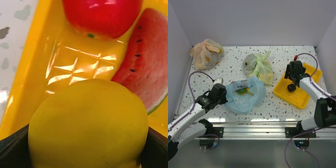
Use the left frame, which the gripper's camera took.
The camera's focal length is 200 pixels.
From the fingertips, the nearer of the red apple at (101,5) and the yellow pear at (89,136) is the yellow pear.
